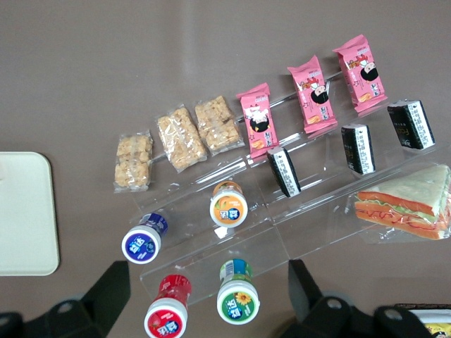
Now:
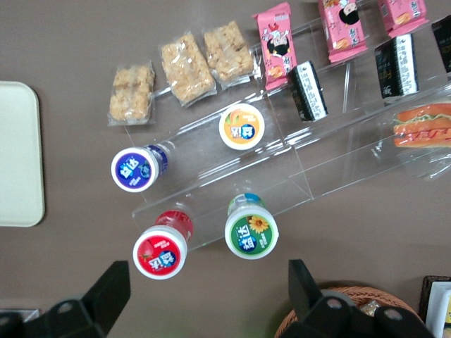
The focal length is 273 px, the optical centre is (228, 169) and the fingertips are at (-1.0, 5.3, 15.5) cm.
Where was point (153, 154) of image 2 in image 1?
[156, 228]
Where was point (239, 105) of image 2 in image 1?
[226, 191]
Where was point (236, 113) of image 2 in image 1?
[223, 200]
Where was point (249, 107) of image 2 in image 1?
[234, 193]
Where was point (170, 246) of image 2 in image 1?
[173, 317]
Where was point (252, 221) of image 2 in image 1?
[238, 296]
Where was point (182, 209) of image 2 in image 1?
[181, 272]
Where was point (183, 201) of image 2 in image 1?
[181, 264]
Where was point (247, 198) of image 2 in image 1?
[235, 268]
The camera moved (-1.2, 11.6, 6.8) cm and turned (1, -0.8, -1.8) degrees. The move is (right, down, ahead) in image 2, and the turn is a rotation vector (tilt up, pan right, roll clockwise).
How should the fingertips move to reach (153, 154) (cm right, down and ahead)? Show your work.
In image 1: (156, 228)
Lens distortion: small
With the camera's turn undone = (156, 228) rotated by (-1, 0.8, 1.8) degrees = (158, 231)
Parallax in y = 231 - 154 = 77 px
Pixels from centre = 231 - 169 = 62 px
Depth = (focal length * move down - pixels from centre * move ahead) / parallax = (273 * 11.6 - 62 * 6.8) / 77 = (3166.8 - 421.6) / 77 = 2745.2 / 77 = 35.7 cm
Right of the camera = (x - centre x) * depth / focal length = (153 - 228) * 35.7 / 273 = -9.8 cm
Down from the camera = (y - centre y) * depth / focal length = (154 - 169) * 35.7 / 273 = -2.0 cm
From the fingertips = (right, down, depth) - fingertips = (-9.8, -2.0, 35.7) - (-1.0, 5.3, 15.5) = (-8.8, -7.3, 20.2) cm
Between the fingers? no
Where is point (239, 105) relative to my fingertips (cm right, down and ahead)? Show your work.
In image 1: (226, 191)
Lens distortion: small
With the camera's turn undone = (226, 191) rotated by (-1, 0.8, 1.8) degrees = (229, 196)
Parallax in y = 196 - 105 = 91 px
Pixels from centre = 196 - 169 = 27 px
Depth = (focal length * move down - pixels from centre * move ahead) / parallax = (273 * 11.6 - 27 * 6.8) / 91 = (3166.8 - 183.6) / 91 = 2983.2 / 91 = 32.8 cm
Right of the camera = (x - centre x) * depth / focal length = (239 - 228) * 32.8 / 273 = 1.3 cm
Down from the camera = (y - centre y) * depth / focal length = (105 - 169) * 32.8 / 273 = -7.7 cm
From the fingertips = (right, down, depth) - fingertips = (1.3, -7.7, 32.8) - (-1.0, 5.3, 15.5) = (2.3, -13.0, 17.3) cm
Between the fingers? no
